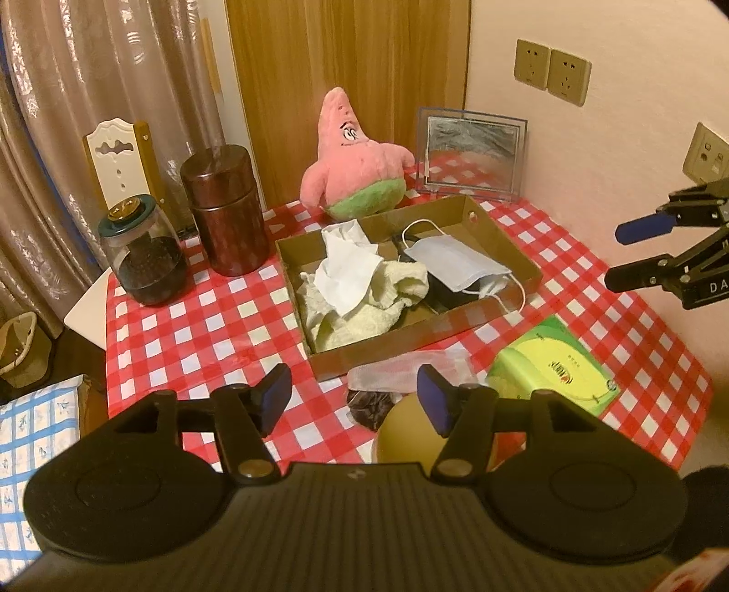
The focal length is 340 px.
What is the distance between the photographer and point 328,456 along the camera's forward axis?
35.1 centimetres

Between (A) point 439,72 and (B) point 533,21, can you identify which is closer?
(B) point 533,21

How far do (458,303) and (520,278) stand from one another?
4.66 inches

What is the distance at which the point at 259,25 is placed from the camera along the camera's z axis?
0.413 meters

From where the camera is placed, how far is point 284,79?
0.503m

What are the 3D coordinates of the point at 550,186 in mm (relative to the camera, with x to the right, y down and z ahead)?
(397, -210, 593)

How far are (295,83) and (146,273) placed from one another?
1.338ft

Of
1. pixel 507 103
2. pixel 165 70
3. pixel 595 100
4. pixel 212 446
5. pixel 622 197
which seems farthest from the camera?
pixel 165 70

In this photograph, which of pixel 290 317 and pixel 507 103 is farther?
pixel 507 103

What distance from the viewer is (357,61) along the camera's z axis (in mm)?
534

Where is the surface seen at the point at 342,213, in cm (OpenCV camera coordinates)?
(-2.3, -12.9, 57.3)

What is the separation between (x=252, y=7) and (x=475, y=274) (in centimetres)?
53.6

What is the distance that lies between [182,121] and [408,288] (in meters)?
1.219

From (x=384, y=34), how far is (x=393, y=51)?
0.139 feet

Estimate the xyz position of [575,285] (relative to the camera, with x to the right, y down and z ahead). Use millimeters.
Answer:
(372, -5, 491)

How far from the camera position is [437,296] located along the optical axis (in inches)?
18.73

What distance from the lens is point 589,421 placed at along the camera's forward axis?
0.067m

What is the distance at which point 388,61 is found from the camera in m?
0.557

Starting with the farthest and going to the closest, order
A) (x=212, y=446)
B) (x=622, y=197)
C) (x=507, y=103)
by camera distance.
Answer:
(x=507, y=103) → (x=622, y=197) → (x=212, y=446)

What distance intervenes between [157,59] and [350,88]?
3.047ft

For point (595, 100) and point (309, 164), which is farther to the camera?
point (309, 164)

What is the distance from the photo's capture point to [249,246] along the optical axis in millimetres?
526

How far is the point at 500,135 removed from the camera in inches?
22.69
